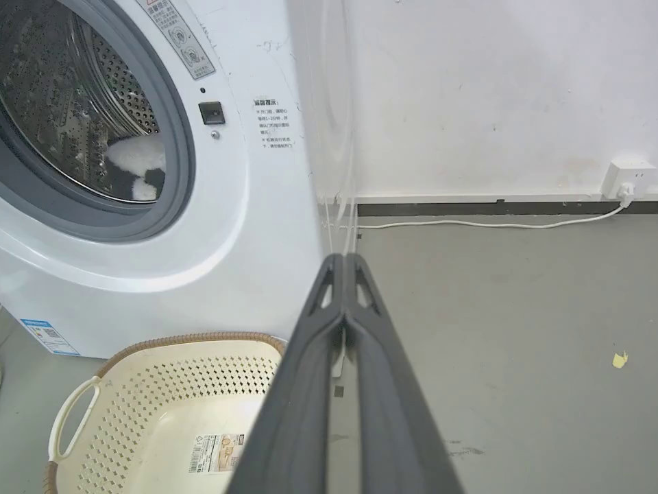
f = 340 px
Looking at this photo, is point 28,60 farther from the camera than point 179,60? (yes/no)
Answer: yes
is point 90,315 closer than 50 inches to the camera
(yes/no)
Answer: yes
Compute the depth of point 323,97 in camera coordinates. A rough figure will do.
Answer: That's 15 inches.
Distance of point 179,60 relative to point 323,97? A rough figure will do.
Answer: I get 6 inches.
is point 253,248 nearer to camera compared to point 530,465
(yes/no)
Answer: yes
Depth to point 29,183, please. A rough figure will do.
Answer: About 19 inches.
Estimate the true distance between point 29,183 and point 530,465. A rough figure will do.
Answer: Somewhere around 33 inches.
